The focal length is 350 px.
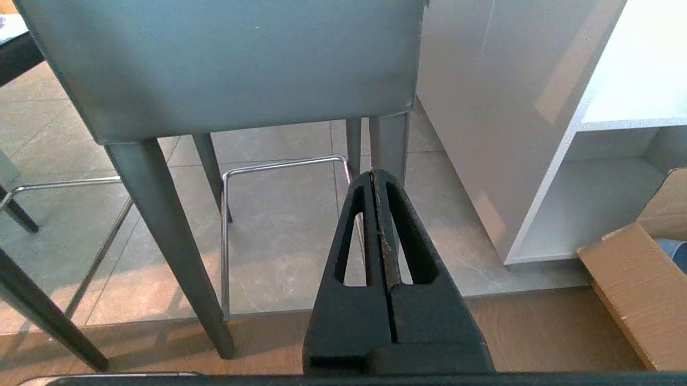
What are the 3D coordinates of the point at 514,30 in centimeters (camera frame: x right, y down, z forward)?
(32.3, -31.8, 66.4)

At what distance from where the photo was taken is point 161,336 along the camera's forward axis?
2.570 ft

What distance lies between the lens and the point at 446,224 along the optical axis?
1043 mm

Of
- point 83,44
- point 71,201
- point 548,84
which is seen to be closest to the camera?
point 83,44

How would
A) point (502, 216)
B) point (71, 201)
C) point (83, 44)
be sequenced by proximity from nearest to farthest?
point (83, 44)
point (502, 216)
point (71, 201)

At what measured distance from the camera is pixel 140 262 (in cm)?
94.9

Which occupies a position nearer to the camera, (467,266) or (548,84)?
(548,84)

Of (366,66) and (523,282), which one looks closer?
(366,66)

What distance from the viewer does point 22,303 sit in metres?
0.544

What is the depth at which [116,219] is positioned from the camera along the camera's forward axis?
1074mm

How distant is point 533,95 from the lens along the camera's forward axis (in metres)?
0.623

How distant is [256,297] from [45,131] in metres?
1.433

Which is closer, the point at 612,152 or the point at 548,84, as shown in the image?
the point at 548,84

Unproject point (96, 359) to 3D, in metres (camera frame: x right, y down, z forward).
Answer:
(-0.526, 0.345, 0.697)

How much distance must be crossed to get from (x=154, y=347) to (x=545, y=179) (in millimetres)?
894

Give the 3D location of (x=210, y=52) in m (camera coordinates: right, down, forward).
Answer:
(-0.140, -0.142, 0.341)

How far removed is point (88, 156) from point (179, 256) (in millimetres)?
1171

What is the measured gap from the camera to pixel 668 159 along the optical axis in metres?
0.936

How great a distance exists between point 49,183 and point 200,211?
0.588m

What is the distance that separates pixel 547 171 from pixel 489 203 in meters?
0.246

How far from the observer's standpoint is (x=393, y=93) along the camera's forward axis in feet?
1.335

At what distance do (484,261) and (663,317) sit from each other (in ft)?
1.260

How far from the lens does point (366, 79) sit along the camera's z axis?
388 mm
